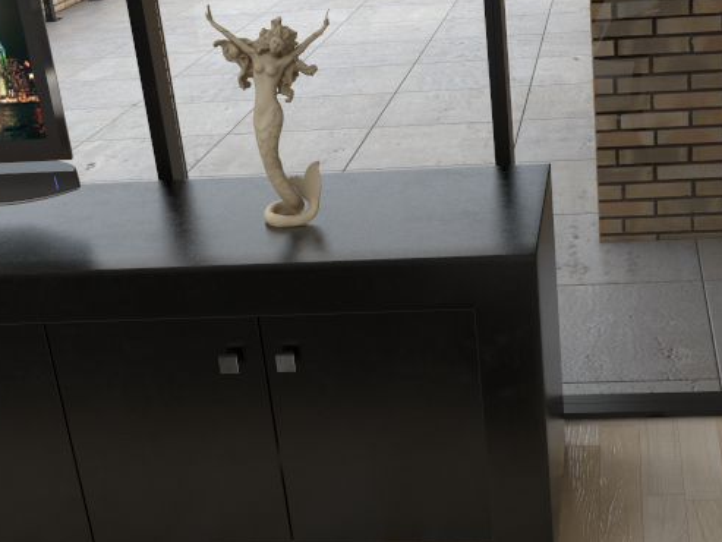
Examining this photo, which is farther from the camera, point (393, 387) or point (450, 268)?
point (393, 387)

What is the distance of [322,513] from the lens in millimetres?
2863

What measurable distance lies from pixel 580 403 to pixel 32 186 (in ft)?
4.89

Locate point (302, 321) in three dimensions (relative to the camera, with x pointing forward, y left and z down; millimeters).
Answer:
(2700, 119, 106)

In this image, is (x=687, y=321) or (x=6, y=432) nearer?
(x=6, y=432)

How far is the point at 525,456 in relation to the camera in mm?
2625

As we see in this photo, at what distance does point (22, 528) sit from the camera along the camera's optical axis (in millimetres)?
3015

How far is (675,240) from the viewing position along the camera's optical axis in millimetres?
3218

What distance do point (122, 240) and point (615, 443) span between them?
1.33 metres

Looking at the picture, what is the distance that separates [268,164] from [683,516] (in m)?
1.22

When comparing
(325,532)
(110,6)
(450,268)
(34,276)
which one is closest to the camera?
(450,268)

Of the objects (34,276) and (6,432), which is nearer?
(34,276)

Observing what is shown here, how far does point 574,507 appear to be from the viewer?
2.97 m

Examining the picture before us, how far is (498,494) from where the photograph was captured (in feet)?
8.75

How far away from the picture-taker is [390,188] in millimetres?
2970

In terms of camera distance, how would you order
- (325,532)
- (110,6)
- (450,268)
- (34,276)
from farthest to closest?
(110,6)
(325,532)
(34,276)
(450,268)

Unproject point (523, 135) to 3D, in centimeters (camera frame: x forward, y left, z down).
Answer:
(319, -40, -33)

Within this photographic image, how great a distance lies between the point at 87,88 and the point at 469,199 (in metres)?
1.10

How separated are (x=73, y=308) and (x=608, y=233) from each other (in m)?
1.34

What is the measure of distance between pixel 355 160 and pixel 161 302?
2.73 feet

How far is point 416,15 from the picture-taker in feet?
10.3

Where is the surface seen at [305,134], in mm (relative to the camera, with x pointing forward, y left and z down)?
(3296, 136, -341)

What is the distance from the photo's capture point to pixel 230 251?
8.75 feet
